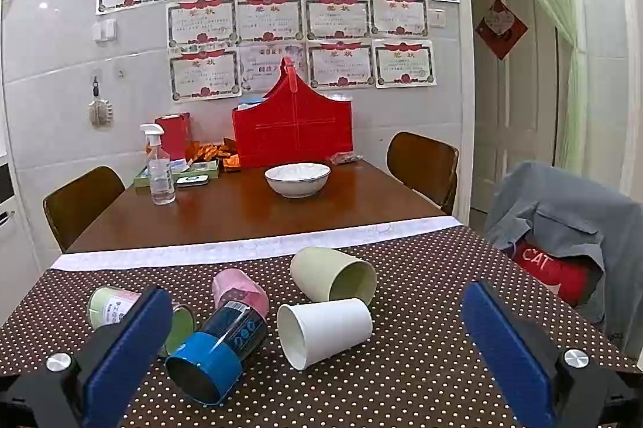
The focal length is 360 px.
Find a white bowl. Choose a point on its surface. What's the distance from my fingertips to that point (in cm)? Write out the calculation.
Where the fingertips would meet: pixel (321, 281), depth ≈ 12.9 cm
White bowl: pixel (291, 182), depth ≈ 87.8 cm
Forward = object depth - fingertip depth = 87.8 - 12.9 = 74.9 cm
Right of the fingertips ≈ -6.7 cm
Down from the fingertips ≈ -3.7 cm
Distance = √(forward² + right² + down²) = √(74.9² + (-6.7)² + (-3.7)²) = 75.3 cm
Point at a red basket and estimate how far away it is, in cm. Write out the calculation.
Position in the image: (298, 124)
Edges: (232, 116), (351, 104)
Span in the image = √((351 - 232)² + (116 - 104)²) = 120 px
True span ≈ 42.1 cm
Depth = focal length × true span / span in the image = 360 × 42.1 / 120 = 126.3 cm
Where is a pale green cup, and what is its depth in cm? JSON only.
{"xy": [327, 275], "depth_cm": 42.7}
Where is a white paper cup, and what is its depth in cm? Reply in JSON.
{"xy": [314, 332], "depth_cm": 33.4}
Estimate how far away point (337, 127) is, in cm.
128.1
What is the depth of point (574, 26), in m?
1.61
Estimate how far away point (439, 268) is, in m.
0.54
